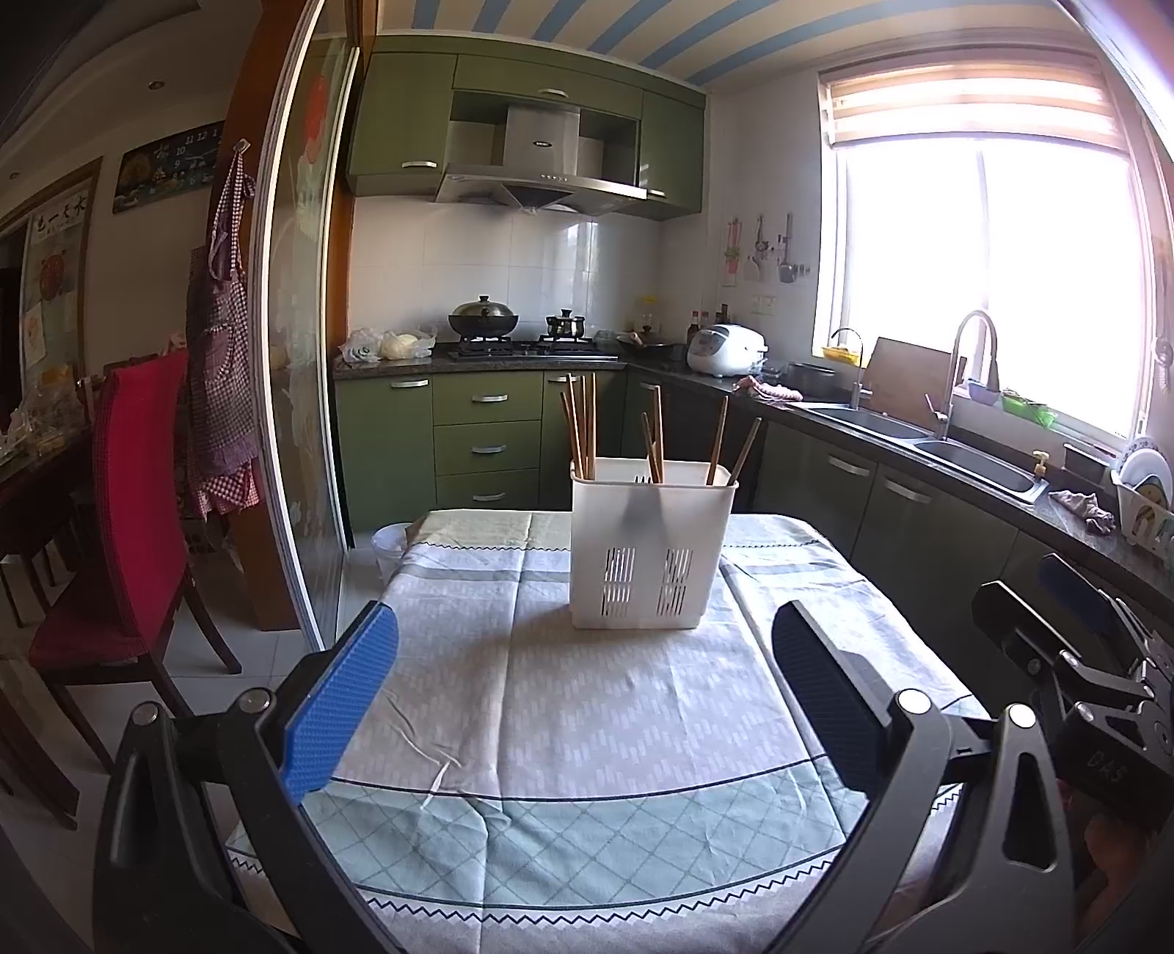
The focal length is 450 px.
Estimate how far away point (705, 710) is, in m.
0.329
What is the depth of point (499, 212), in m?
2.010
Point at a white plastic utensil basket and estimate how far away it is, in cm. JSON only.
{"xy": [646, 544], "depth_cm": 38.9}
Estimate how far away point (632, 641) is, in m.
0.411
